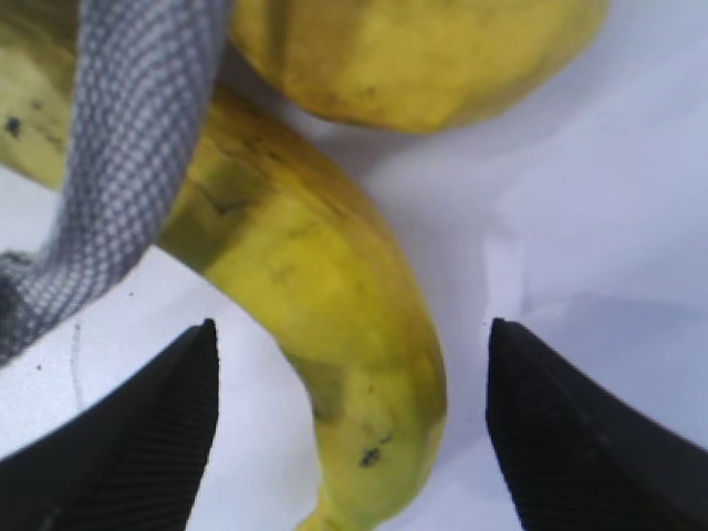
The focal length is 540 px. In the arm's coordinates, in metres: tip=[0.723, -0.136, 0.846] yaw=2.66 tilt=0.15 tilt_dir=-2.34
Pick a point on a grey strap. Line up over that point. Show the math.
Grey strap: at (123, 166)
Where the gripper would land: (351, 359)
Offset right in the picture ≈ -0.033 m
Offset up in the picture ≈ 0.047 m
Picture right, in the arm's axes = (cos(yaw), sin(yaw)) = (cos(2.66), sin(2.66)) = (-0.886, 0.463)
Picture up, in the arm's axes = (-sin(yaw), cos(yaw)) = (-0.463, -0.886)
Move = offset right × picture right + offset up × picture up = -0.033 × (-0.886, 0.463) + 0.047 × (-0.463, -0.886) = (0.007, -0.057) m
New position = tip + move = (0.723, -0.136) + (0.007, -0.057) = (0.730, -0.193) m
Distance to move = √(0.007² + (-0.057)²) = 0.057 m
Lined up to begin with (within 0.02 m)? 0.057 ≥ 0.02, so no
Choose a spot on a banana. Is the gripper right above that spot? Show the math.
Banana: at (300, 278)
Where the gripper would land: (351, 359)
Offset right in the picture ≈ -0.010 m
Offset up in the picture ≈ 0.024 m
Picture right, in the arm's axes = (cos(yaw), sin(yaw)) = (cos(2.66), sin(2.66)) = (-0.886, 0.463)
Picture up, in the arm's axes = (-sin(yaw), cos(yaw)) = (-0.463, -0.886)
Move = offset right × picture right + offset up × picture up = -0.010 × (-0.886, 0.463) + 0.024 × (-0.463, -0.886) = (-0.002, -0.026) m
New position = tip + move = (0.723, -0.136) + (-0.002, -0.026) = (0.721, -0.162) m
Distance to move = √((-0.002)² + (-0.026)²) = 0.026 m
Lined up (within 0.02 m)? 0.026 ≥ 0.02, so no
